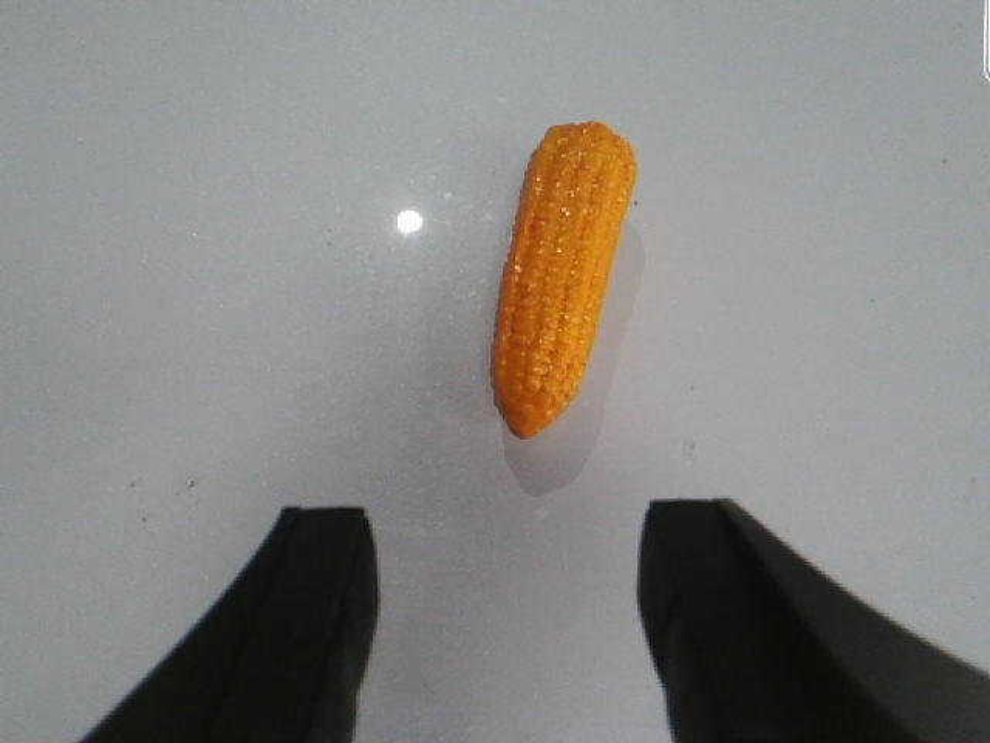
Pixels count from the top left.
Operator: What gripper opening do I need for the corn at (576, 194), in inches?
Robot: ~1.6 inches
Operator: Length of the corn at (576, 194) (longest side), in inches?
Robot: ~5.3 inches
